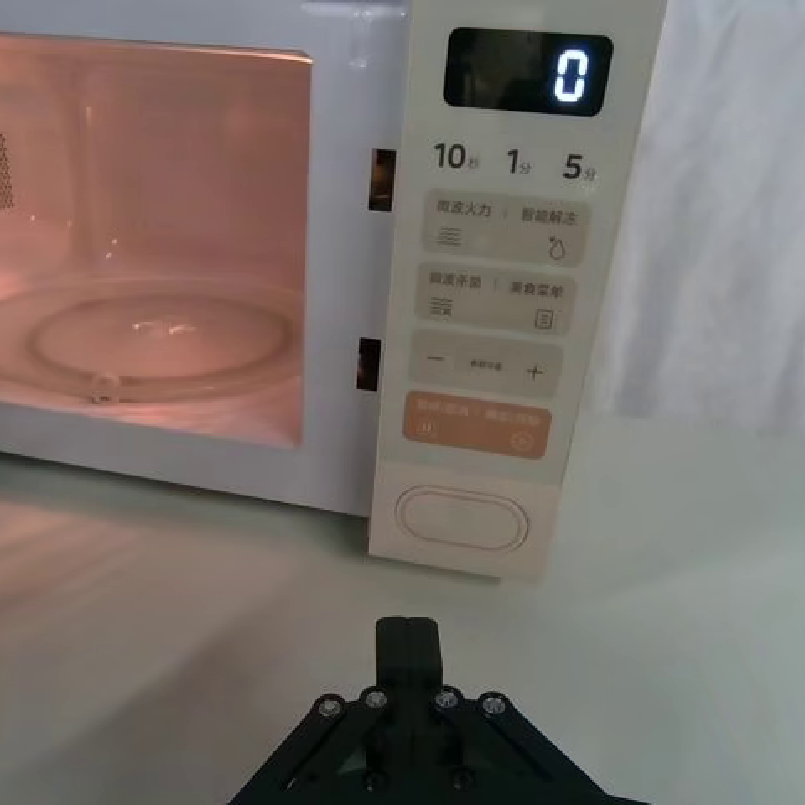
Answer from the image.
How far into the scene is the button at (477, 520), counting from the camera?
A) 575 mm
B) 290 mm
B) 290 mm

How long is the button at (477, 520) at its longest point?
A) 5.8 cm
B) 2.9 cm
A) 5.8 cm

